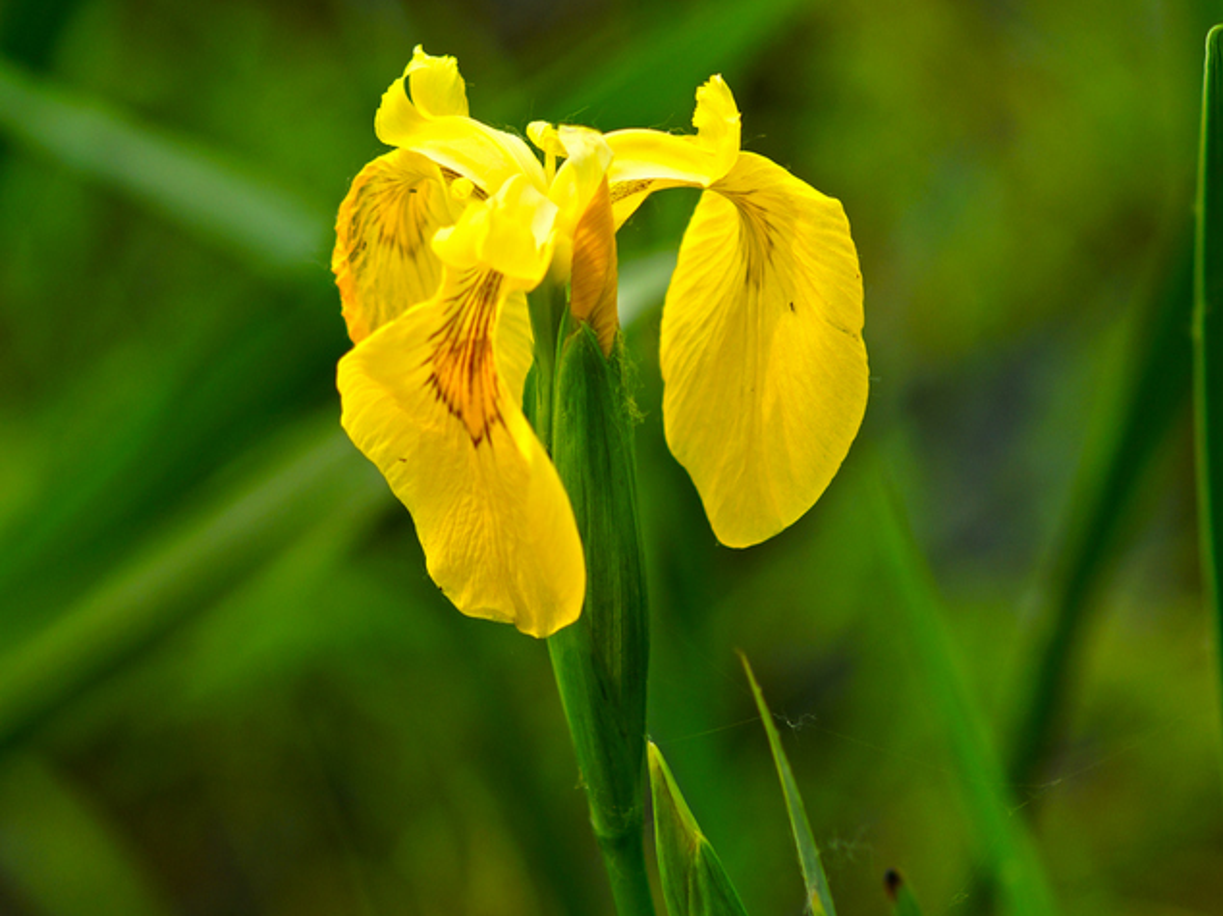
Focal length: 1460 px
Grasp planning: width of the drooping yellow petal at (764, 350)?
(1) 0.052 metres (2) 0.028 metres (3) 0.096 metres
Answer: (2) 0.028 metres
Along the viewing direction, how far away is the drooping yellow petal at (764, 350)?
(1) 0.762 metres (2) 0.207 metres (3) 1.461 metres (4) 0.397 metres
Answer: (2) 0.207 metres
